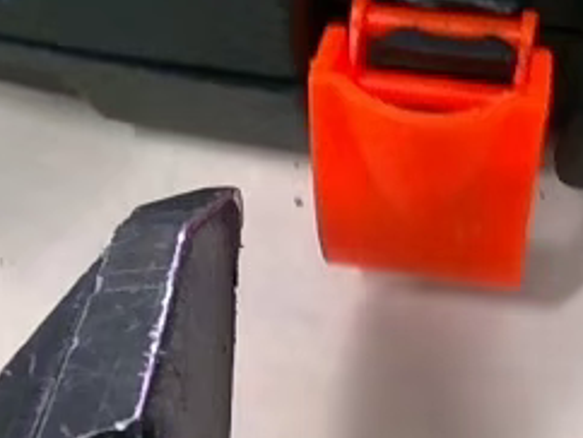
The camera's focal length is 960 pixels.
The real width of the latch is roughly 0.029 m.
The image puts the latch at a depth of 0.114 m.
